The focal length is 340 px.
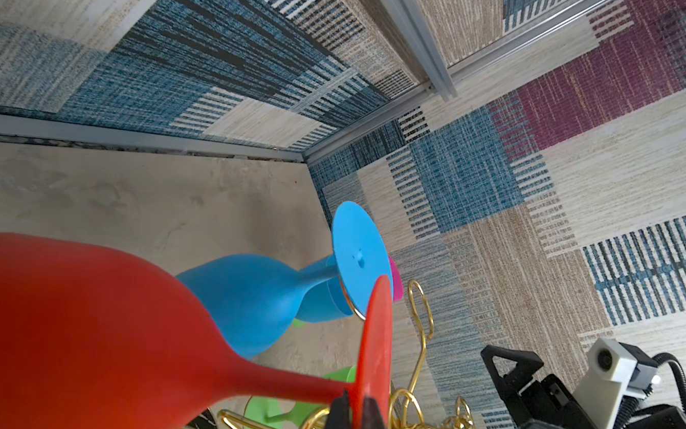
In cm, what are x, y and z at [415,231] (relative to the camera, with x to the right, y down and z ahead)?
(17.9, 3.9, 83.7)

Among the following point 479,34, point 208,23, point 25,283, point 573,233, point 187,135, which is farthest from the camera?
point 573,233

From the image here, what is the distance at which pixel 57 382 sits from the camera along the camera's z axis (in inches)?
4.20

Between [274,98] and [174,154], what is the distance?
181mm

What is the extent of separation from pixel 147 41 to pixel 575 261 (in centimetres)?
79.9

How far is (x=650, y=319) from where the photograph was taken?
64.2cm

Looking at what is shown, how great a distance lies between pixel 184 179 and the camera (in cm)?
52.6

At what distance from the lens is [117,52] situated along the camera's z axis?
14.56 inches

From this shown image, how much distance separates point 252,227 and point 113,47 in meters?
0.320

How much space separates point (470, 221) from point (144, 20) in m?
0.677

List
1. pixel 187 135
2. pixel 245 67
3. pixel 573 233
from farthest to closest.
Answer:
pixel 573 233, pixel 187 135, pixel 245 67

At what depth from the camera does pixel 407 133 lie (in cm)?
82.6

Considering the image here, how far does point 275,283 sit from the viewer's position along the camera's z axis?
255 mm

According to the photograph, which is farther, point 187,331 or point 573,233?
point 573,233

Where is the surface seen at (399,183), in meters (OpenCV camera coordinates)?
(0.140, -0.072, 0.845)

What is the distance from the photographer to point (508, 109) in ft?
2.380

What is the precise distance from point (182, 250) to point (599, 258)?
2.499ft

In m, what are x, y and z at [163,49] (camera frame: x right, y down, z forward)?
(-0.197, -0.170, 0.391)

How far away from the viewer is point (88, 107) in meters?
0.426

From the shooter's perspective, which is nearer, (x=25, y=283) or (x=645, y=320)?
(x=25, y=283)

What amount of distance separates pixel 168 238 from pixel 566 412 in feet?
1.679

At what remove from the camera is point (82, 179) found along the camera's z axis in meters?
0.401

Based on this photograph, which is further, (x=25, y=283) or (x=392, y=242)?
(x=392, y=242)
